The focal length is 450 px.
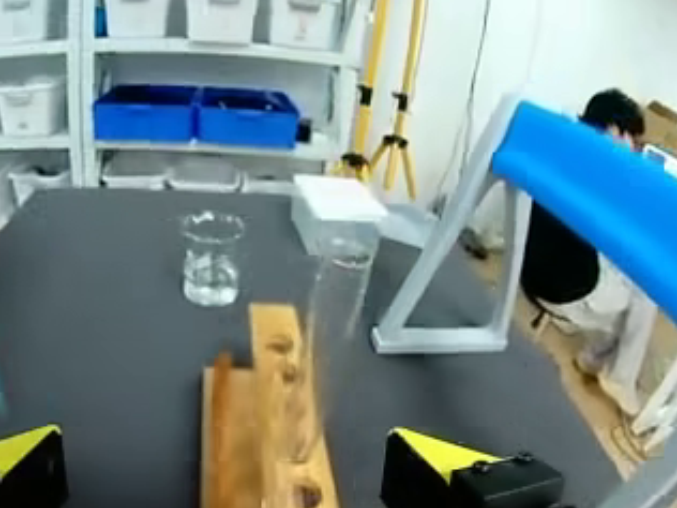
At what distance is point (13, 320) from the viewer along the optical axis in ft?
1.21

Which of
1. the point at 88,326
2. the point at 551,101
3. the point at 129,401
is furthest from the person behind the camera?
the point at 551,101

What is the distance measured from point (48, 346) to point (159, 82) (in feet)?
6.92

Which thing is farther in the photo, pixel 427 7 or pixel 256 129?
pixel 427 7

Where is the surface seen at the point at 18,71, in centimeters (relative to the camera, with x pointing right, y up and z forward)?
(-158.2, 99.2, 176.8)

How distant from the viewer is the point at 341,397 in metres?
0.39

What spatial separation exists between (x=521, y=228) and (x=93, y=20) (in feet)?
5.70

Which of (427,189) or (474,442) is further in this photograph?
(427,189)

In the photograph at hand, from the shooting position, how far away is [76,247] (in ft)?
1.68

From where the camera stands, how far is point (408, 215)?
0.74 m

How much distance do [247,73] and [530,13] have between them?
1806mm

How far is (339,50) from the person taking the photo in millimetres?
2136

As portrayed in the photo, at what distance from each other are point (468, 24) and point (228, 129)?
1584 millimetres

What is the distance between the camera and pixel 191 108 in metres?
1.67

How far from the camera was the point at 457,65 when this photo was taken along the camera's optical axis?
2.42 meters

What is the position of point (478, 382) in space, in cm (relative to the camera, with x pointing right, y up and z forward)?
(15.1, -12.8, 44.3)

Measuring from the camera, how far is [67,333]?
14.77 inches

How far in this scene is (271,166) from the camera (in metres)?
2.27

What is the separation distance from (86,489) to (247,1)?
5.478ft

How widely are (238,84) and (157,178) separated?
0.72m

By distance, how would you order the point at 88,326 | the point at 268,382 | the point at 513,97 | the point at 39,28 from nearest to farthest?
the point at 268,382
the point at 513,97
the point at 88,326
the point at 39,28

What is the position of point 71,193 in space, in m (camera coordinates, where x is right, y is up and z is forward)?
(-0.432, 0.105, 0.647)

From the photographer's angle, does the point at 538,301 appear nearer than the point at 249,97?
Yes
